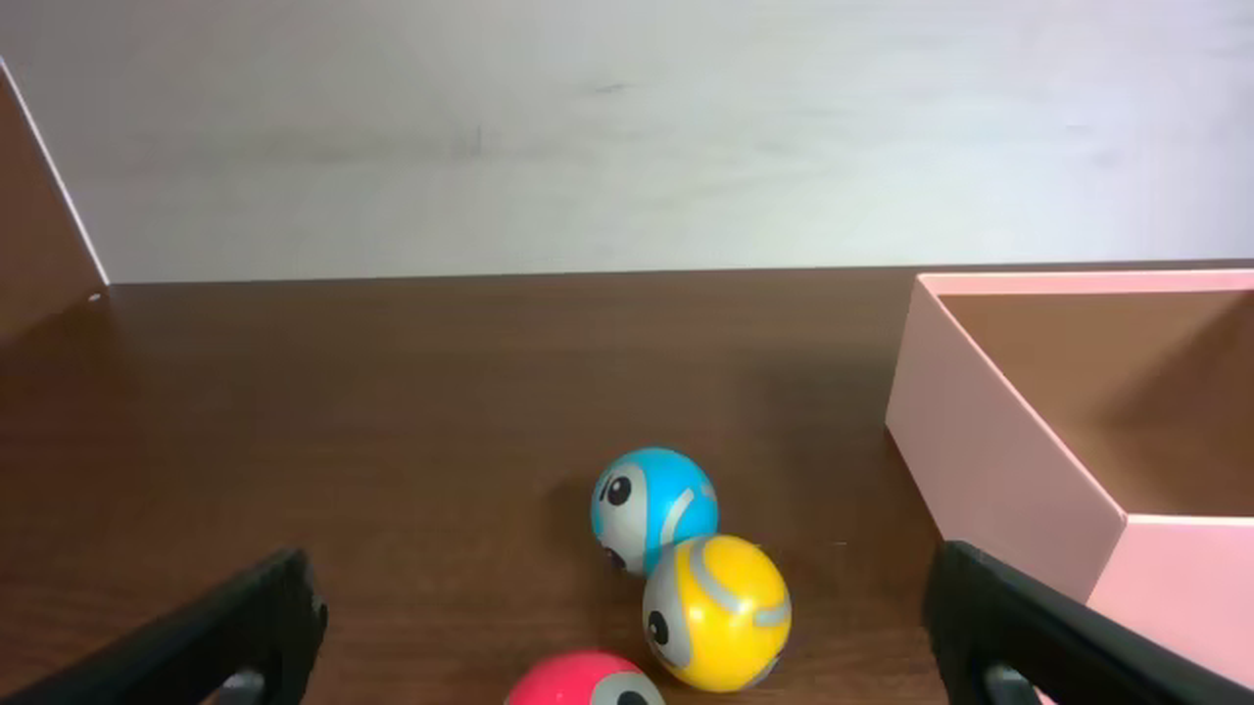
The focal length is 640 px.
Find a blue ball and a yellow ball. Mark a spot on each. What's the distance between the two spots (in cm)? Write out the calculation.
Blue ball: pixel (653, 508), depth ≈ 27.6 cm
Yellow ball: pixel (716, 611), depth ≈ 22.9 cm
Difference in the image plane ≈ 3.4 cm
Depth difference = 27.6 - 22.9 = 4.7 cm
Total distance = √(difference in the image plane² + depth difference²) = √(3.4² + 4.7²) = 5.8 cm
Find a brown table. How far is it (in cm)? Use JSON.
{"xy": [392, 423], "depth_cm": 42.1}
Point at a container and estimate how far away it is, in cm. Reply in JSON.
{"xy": [1000, 425], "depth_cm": 26.5}
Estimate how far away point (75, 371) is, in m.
0.496
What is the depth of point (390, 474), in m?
0.376
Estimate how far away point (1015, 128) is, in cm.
56.0
